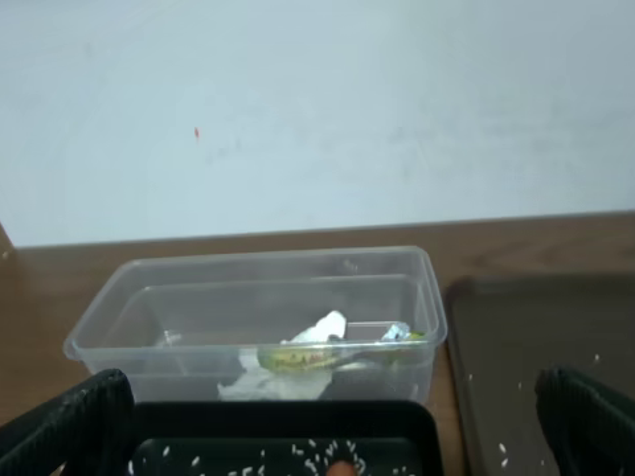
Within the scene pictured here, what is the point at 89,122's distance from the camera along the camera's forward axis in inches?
23.58

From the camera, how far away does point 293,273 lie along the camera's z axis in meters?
0.454

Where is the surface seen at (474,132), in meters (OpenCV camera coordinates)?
(0.214, -0.143, 0.576)

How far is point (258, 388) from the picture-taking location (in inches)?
14.43

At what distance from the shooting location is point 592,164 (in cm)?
58.8

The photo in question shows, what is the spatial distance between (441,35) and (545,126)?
191 millimetres

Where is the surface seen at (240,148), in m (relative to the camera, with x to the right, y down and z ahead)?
(-0.108, -0.125, 0.607)

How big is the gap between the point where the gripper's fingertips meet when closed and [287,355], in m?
0.253

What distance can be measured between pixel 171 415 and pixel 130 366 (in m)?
0.056

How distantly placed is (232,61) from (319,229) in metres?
0.267

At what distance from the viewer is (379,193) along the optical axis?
24.87 inches

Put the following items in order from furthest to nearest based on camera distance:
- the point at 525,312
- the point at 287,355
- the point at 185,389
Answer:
the point at 525,312, the point at 185,389, the point at 287,355

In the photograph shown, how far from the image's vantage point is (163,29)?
0.532 meters

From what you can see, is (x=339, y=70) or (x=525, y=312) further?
(x=339, y=70)

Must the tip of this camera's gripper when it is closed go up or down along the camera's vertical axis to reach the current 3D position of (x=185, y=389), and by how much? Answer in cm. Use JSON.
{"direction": "down", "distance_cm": 9.7}

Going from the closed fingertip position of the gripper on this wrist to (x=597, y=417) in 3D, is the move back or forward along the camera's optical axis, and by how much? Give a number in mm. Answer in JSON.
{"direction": "back", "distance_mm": 22}

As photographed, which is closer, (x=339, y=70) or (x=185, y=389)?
(x=185, y=389)

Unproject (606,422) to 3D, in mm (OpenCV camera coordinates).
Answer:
(50, 32, 71)

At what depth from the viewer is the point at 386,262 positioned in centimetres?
43.6

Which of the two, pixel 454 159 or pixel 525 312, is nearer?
pixel 525 312

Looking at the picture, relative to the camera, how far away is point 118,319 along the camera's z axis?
1.418 feet

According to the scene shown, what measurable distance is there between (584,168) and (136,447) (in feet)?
2.111

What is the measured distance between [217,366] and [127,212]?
1.334 ft

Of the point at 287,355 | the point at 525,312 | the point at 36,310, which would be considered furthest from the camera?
the point at 36,310

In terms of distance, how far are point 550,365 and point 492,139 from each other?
31.2cm

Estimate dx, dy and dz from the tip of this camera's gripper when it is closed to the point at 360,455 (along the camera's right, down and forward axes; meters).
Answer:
(0.033, 0.146, 0.256)

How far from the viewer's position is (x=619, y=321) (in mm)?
440
